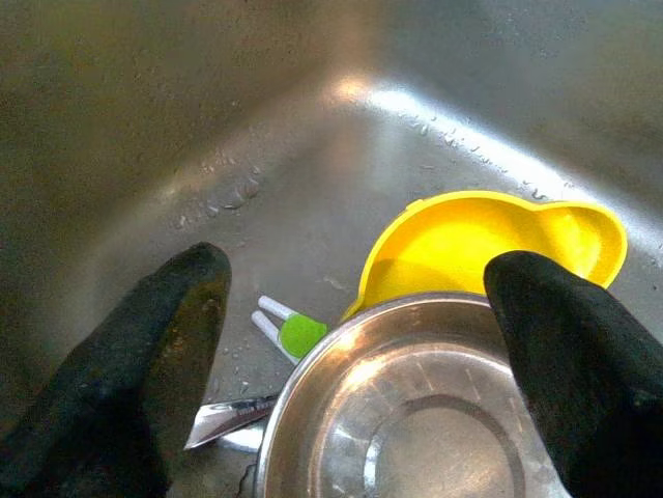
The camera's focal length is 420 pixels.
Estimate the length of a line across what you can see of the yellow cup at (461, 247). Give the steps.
Real size ≈ 12.2 cm
Edge pixels: (367, 259), (624, 227)
Size in the image = √((624 - 367)² + (259 - 227)²) = 259 px
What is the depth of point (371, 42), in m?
0.290
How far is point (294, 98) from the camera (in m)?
0.303
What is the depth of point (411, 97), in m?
0.310
